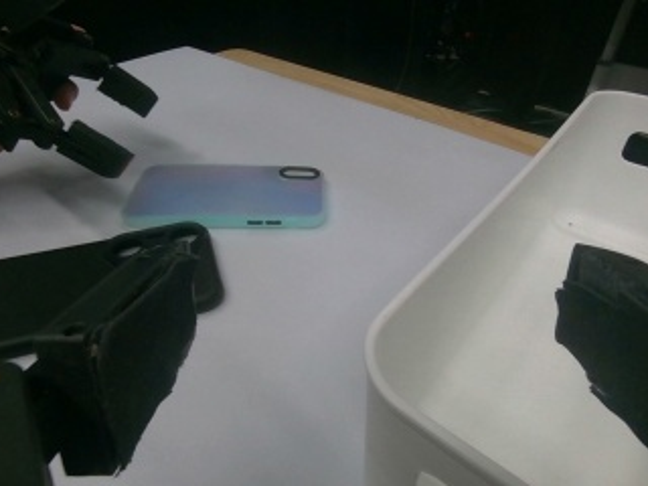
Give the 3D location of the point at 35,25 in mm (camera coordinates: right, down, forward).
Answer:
(-187, -141, 285)

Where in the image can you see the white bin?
(549, 304)

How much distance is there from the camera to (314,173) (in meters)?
0.358

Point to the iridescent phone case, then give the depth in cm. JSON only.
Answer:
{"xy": [225, 195], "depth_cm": 34.5}

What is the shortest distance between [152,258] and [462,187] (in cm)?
31.6

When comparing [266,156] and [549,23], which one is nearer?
[266,156]

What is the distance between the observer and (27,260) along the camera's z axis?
0.272 m

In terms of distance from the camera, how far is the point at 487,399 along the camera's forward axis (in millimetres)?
209

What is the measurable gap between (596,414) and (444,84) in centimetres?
181.3

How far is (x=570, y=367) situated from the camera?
0.728ft

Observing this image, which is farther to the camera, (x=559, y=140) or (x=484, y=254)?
(x=559, y=140)

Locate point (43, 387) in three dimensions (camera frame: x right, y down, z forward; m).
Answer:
(-0.040, 0.021, 0.063)

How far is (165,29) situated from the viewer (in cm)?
128.0

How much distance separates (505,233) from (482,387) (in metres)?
0.076

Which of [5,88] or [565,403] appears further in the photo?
[5,88]

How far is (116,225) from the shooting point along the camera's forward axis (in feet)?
1.034

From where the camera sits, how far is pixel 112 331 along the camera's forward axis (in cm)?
6.4

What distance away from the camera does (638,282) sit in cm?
7.4

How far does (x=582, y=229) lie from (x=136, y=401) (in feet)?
1.064
